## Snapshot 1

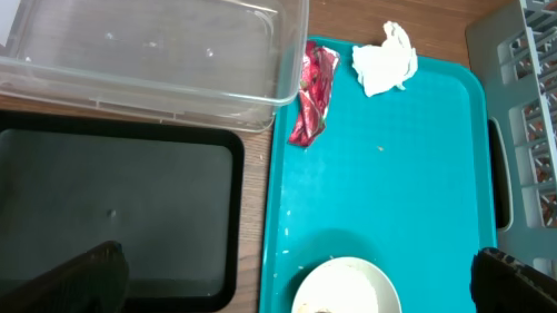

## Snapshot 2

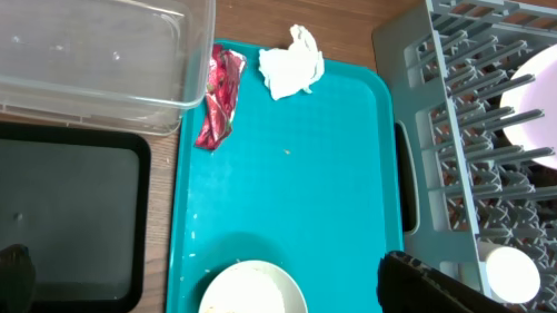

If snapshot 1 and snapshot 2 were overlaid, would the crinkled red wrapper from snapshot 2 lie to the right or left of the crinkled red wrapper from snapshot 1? left
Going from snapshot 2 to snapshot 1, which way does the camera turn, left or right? left
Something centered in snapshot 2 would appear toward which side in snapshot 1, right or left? right
